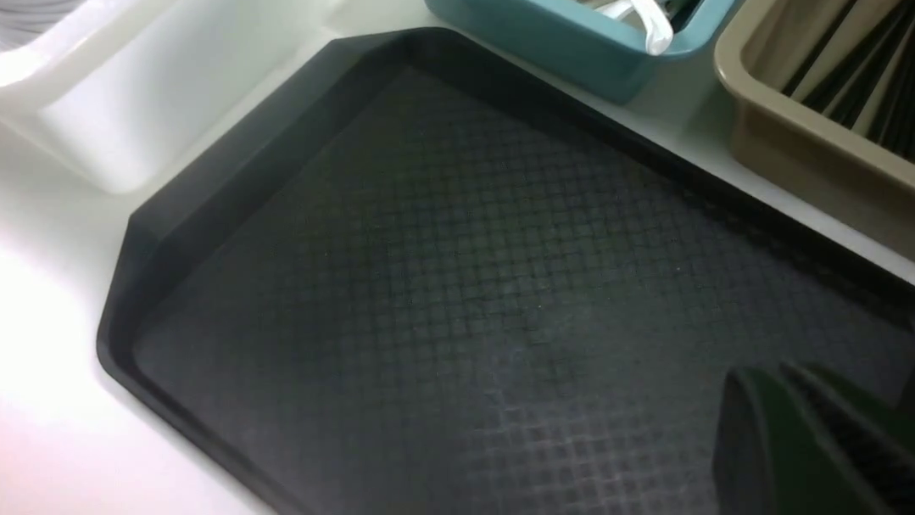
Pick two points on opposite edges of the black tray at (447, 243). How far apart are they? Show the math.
Actual span ≈ 44.1 cm
Opposite edges: (114, 271), (888, 271)
Apparent span = 888 − 114 = 774 px
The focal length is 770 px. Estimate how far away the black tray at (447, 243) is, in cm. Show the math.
Depth = focal length × actual span / apparent span = 770 × 44.1 / 774 = 43.9 cm
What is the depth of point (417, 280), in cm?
44.7
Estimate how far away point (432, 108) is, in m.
0.513
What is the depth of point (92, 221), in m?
0.457
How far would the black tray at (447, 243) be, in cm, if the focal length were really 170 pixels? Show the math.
Depth = focal length × actual span / apparent span = 170 × 44.1 / 774 = 9.7 cm
